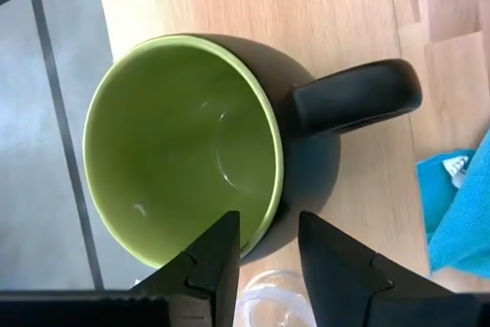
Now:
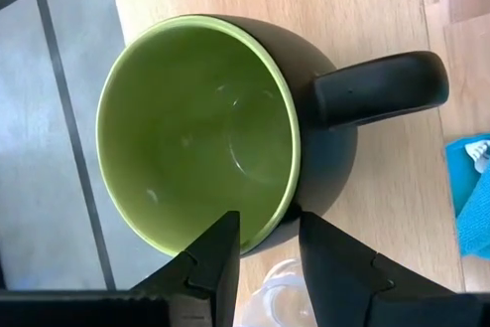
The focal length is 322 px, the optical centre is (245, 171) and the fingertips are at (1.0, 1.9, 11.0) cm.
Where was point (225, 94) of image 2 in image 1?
[210, 109]
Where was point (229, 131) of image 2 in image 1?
[216, 144]
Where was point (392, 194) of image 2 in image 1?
[366, 210]
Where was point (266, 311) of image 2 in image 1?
[244, 323]
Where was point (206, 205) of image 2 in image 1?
[193, 218]
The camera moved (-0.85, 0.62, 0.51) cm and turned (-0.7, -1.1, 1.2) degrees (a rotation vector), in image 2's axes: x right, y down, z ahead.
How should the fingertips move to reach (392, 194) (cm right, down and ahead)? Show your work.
Match in image 1: (366, 210)
Lens distortion: small
Corrected for the turn = (366, 210) rotated by (0.7, 1.1, -1.2) degrees = (374, 204)
Disparity in x = 374 - 392 = -18 px
Pixels from centre = 374 - 245 = 129 px
Depth = (focal length * move right - pixels from centre * move ahead) / disparity = (322 * (-0.85) - 129 * 0.51) / (-18) = (-273.7 - 65.79) / (-18) = -339.49 / (-18) = 18.9 cm
Right of the camera = (x - centre x) * depth / focal length = (392 - 245) * 18.9 / 322 = 8.6 cm
Down from the camera = (y - centre y) * depth / focal length = (194 - 171) * 18.9 / 322 = 1.3 cm
Offset = (right, down, depth) - fingertips = (8.6, 1.3, 18.9) - (1.0, 1.9, 11.0) = (7.6, -0.6, 7.9) cm
Between the fingers? no
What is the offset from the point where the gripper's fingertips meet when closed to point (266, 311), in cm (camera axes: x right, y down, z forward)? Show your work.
Match in image 1: (244, 323)
Lens distortion: small
Corrected for the turn = (244, 323) rotated by (0.7, 1.1, -1.2) degrees = (253, 318)
Disparity in x = 253 - 266 = -13 px
Pixels from centre = 253 - 245 = 8 px
Depth = (focal length * move right - pixels from centre * move ahead) / disparity = (322 * (-0.85) - 8 * 0.51) / (-13) = (-273.7 - 4.08) / (-13) = -277.78 / (-13) = 21.4 cm
Right of the camera = (x - centre x) * depth / focal length = (266 - 245) * 21.4 / 322 = 1.4 cm
Down from the camera = (y - centre y) * depth / focal length = (311 - 171) * 21.4 / 322 = 9.3 cm
Offset = (right, down, depth) - fingertips = (1.4, 9.3, 21.4) - (1.0, 1.9, 11.0) = (0.4, 7.4, 10.4) cm
Between the fingers? no
